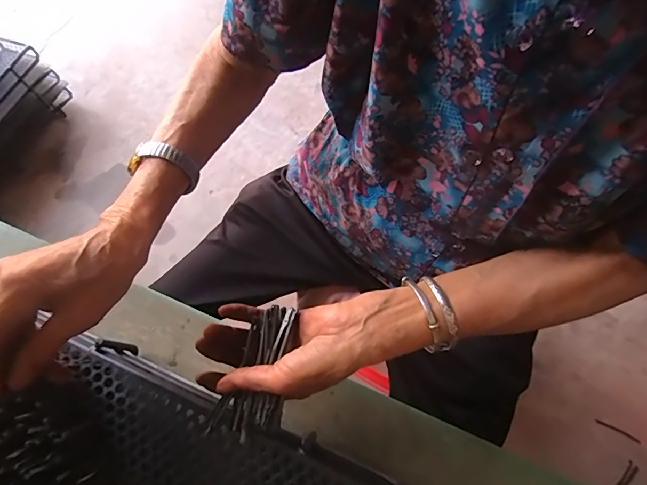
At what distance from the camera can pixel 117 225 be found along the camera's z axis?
30.2 centimetres

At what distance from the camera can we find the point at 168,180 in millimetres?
344

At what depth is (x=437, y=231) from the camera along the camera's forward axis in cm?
38.5

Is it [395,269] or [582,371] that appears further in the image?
[582,371]

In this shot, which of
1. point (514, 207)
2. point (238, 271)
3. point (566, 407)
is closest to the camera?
point (514, 207)

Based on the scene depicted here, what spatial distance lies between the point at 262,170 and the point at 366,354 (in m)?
1.045

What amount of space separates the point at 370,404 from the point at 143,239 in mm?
278

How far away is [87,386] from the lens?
1.160ft

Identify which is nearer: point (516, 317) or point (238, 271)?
point (516, 317)

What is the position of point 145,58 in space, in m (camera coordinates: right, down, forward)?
(-0.624, -0.646, 1.390)

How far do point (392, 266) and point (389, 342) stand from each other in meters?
0.170

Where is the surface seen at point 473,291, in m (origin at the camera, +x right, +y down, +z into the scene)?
(0.119, 0.039, 0.314)

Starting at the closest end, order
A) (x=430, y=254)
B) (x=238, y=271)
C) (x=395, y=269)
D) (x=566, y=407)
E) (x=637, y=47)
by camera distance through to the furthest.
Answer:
1. (x=637, y=47)
2. (x=430, y=254)
3. (x=395, y=269)
4. (x=238, y=271)
5. (x=566, y=407)

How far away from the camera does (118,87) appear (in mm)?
1383

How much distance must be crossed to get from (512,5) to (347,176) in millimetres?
252

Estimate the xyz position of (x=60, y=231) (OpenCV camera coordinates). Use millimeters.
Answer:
(-755, -32, 1137)

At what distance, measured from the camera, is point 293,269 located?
57.3 centimetres

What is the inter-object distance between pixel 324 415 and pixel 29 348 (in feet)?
0.883

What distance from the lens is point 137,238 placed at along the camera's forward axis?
310 millimetres

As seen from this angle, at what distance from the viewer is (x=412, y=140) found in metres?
0.313

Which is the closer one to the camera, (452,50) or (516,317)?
(452,50)

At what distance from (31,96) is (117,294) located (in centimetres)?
126.4

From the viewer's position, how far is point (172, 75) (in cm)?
139.8
